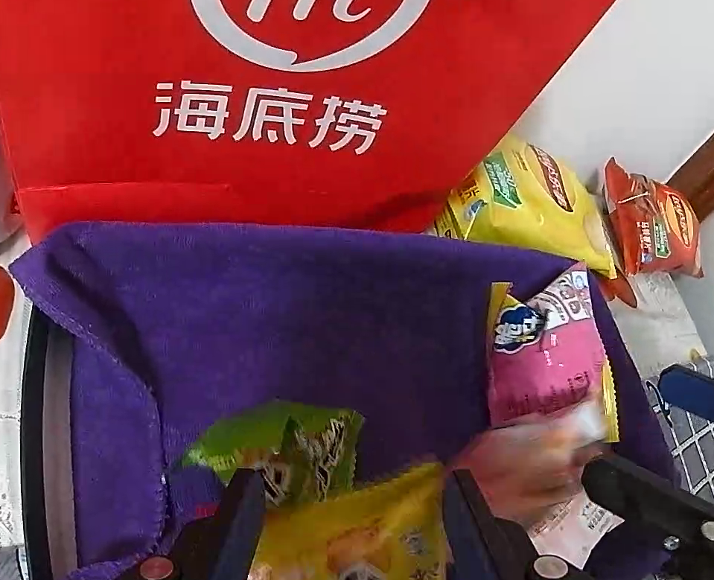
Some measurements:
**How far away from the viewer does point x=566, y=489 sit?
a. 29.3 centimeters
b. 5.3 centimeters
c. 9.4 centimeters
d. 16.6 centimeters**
d

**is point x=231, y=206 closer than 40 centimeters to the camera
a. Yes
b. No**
a

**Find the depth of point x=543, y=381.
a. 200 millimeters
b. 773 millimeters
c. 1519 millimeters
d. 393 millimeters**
a

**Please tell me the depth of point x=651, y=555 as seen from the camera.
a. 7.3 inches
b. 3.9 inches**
a

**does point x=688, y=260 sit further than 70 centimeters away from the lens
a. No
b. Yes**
a

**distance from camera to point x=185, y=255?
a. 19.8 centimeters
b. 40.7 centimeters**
a

